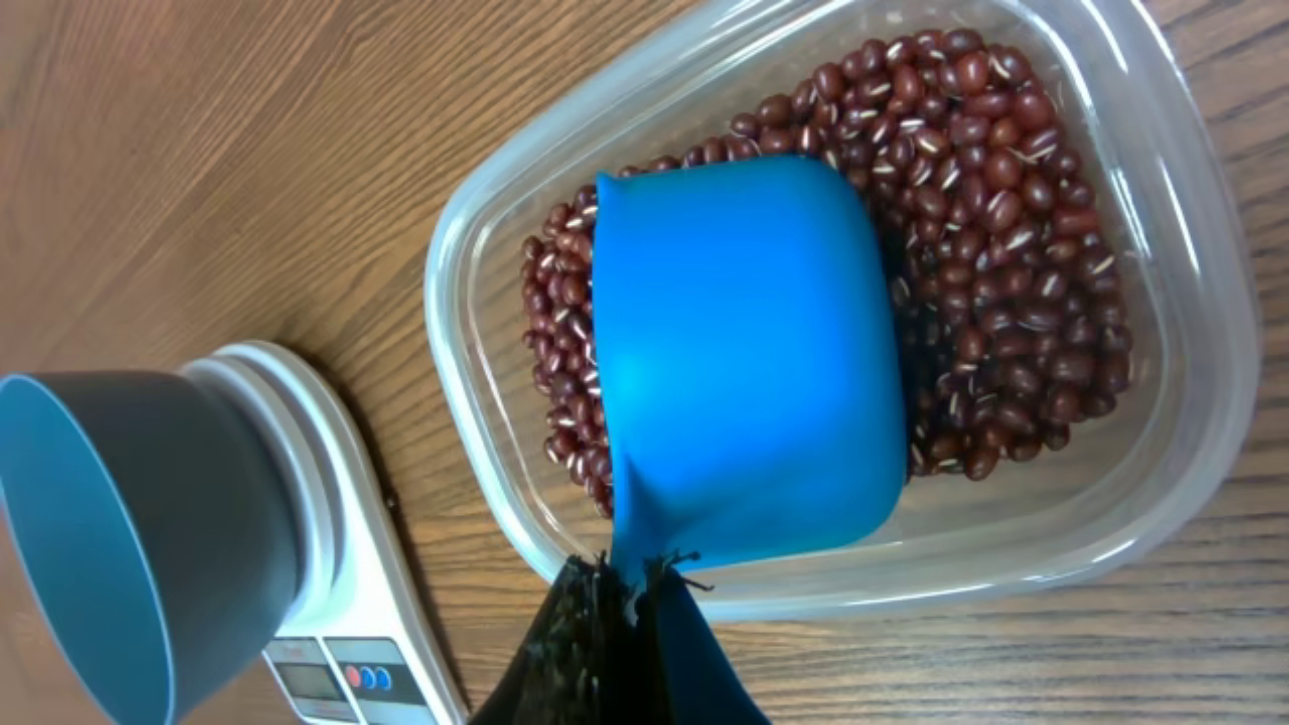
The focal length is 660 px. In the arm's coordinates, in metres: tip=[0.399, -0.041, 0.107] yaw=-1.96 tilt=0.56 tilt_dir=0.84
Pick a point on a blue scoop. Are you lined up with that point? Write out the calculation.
Blue scoop: pixel (746, 323)
Spot straight below the gripper: (685, 551)
Offset right in the image ~ 0.003 m
Offset up in the image ~ 0.036 m
Image right, in the arm's axes = (cos(yaw), sin(yaw)) = (cos(-1.96), sin(-1.96)) = (-0.379, -0.925)
Image up, in the arm's axes = (-sin(yaw), cos(yaw)) = (0.925, -0.379)
Move = offset right * image right + offset up * image up = 0.003 * (-0.379, -0.925) + 0.036 * (0.925, -0.379) = (0.032, -0.016) m
New position = tip + move = (0.399, -0.041) + (0.032, -0.016) = (0.431, -0.057) m
Length of the move = sqrt(0.032**2 + (-0.016)**2) = 0.036 m
Lined up (within 0.02 m)? 0.036 >= 0.02, so no
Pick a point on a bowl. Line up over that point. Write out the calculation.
Bowl: pixel (1036, 530)
Spot straight below the gripper: (685, 551)
Offset right in the image ~ 0.051 m
Offset up in the image ~ 0.000 m
Image right, in the arm's axes = (cos(yaw), sin(yaw)) = (cos(-1.96), sin(-1.96)) = (-0.379, -0.925)
Image up, in the arm's axes = (-sin(yaw), cos(yaw)) = (0.925, -0.379)
Move = offset right * image right + offset up * image up = 0.051 * (-0.379, -0.925) + 0.000 * (0.925, -0.379) = (-0.019, -0.047) m
New position = tip + move = (0.399, -0.041) + (-0.019, -0.047) = (0.380, -0.088) m
Length of the move = sqrt((-0.019)**2 + (-0.047)**2) = 0.051 m
Lined up before moving (within 0.02 m)? 0.051 >= 0.02, so no
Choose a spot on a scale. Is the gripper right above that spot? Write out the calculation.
Scale: pixel (351, 653)
Spot straight below the gripper: (685, 551)
Offset right in the image ~ -0.230 m
Offset up in the image ~ -0.174 m
Image right, in the arm's axes = (cos(yaw), sin(yaw)) = (cos(-1.96), sin(-1.96)) = (-0.379, -0.925)
Image up, in the arm's axes = (-sin(yaw), cos(yaw)) = (0.925, -0.379)
Move = offset right * image right + offset up * image up = -0.230 * (-0.379, -0.925) + (-0.174) * (0.925, -0.379) = (-0.074, 0.279) m
New position = tip + move = (0.399, -0.041) + (-0.074, 0.279) = (0.325, 0.238) m
Length of the move = sqrt((-0.074)**2 + 0.279**2) = 0.289 m
Lined up (within 0.02 m)? 0.289 >= 0.02, so no
